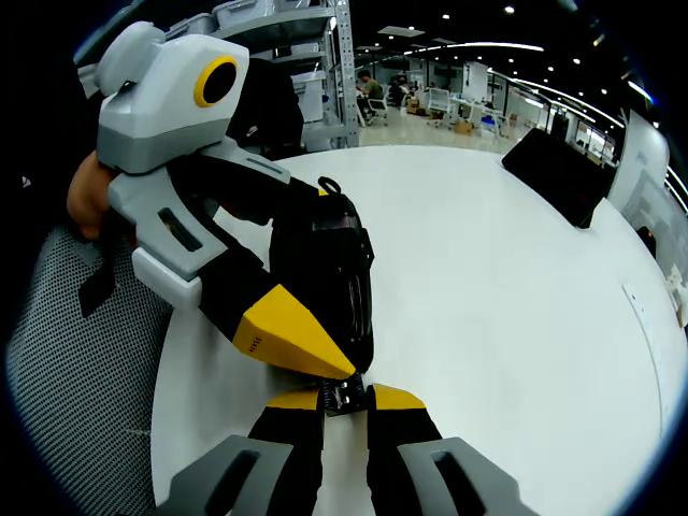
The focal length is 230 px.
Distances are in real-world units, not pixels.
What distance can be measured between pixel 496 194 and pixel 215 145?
1.167ft

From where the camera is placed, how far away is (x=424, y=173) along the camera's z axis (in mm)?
319

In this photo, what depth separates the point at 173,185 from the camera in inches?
3.06

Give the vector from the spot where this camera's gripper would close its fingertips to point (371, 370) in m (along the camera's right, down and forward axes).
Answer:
(0.012, 0.001, 0.011)

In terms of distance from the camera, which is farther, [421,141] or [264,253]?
[421,141]

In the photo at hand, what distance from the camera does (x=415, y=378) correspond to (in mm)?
129

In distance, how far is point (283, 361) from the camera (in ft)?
0.269

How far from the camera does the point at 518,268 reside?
0.181m

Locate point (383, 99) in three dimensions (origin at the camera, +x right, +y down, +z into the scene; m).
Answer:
(0.649, -3.029, 3.098)

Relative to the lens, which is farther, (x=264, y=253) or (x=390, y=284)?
(x=264, y=253)

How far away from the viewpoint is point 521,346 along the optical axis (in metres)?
0.130

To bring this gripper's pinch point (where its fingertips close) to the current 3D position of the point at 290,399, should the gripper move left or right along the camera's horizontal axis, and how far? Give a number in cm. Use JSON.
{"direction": "left", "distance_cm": 2.8}

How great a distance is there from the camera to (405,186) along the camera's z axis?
291mm

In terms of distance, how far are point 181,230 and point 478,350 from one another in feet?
0.610

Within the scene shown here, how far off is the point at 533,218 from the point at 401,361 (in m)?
0.285

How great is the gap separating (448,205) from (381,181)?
10.4 cm

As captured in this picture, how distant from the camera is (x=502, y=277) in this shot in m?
0.175

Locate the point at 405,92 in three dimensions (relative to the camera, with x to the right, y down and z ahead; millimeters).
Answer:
(1209, -3642, 3434)

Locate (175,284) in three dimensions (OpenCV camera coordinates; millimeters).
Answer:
(-58, 4, 62)

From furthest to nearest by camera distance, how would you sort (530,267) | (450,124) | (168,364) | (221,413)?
(450,124) > (530,267) > (168,364) > (221,413)

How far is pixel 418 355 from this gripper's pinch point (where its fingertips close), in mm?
47

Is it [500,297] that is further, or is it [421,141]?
[421,141]

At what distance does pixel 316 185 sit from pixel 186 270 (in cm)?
27.9

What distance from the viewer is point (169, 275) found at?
0.061 meters

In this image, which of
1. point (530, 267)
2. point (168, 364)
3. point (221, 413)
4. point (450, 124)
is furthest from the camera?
point (450, 124)

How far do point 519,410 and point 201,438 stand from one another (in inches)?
8.61

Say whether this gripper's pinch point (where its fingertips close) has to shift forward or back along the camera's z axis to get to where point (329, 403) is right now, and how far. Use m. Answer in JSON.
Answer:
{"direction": "back", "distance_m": 0.022}
